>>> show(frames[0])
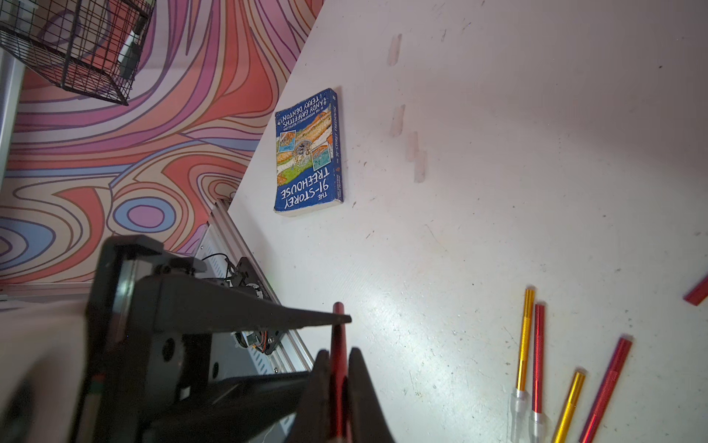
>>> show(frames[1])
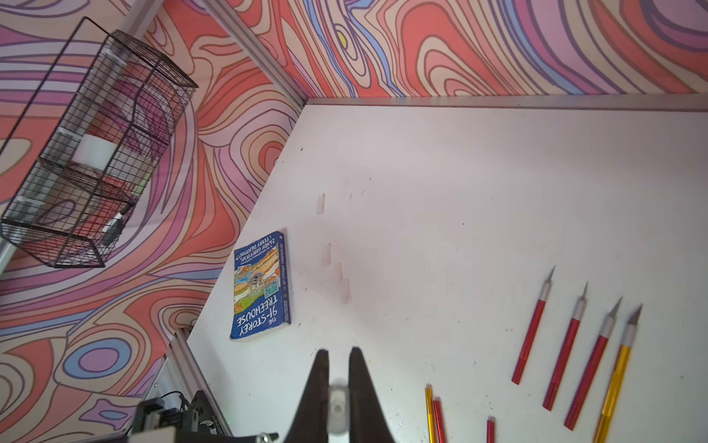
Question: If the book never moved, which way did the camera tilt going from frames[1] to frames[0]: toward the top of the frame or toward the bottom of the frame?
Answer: toward the bottom of the frame

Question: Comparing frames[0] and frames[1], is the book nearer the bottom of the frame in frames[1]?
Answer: yes

